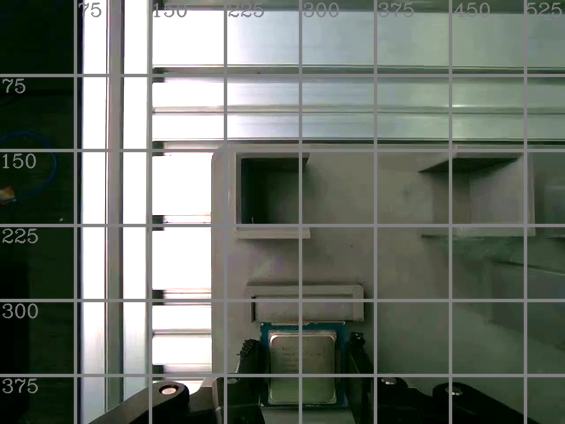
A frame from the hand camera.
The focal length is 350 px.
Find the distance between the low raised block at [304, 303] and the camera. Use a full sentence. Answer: In camera coordinates, the low raised block at [304, 303] has a depth of 17.1 cm.
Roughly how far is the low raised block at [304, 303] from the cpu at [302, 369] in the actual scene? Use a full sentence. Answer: The direct distance between the low raised block at [304, 303] and the cpu at [302, 369] works out to 3.3 cm.
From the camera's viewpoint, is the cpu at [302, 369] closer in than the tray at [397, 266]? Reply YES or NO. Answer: YES.
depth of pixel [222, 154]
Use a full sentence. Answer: The photo places pixel [222, 154] at a depth of 18.3 cm.
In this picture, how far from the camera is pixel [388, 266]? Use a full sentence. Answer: From the lens, pixel [388, 266] is about 18.2 cm away.
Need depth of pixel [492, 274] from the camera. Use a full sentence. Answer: The estimated depth of pixel [492, 274] from the camera is 18.0 cm.
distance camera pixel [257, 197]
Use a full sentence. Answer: In camera coordinates, pixel [257, 197] has a depth of 18.2 cm.
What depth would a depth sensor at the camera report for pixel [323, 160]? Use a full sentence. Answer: From where the picture was taken, pixel [323, 160] is about 18.3 cm away.
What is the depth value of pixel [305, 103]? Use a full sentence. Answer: As far as I can tell, pixel [305, 103] is 19.0 cm from the camera.
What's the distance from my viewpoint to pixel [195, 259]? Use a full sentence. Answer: The distance from the camera to pixel [195, 259] is 18.7 cm.
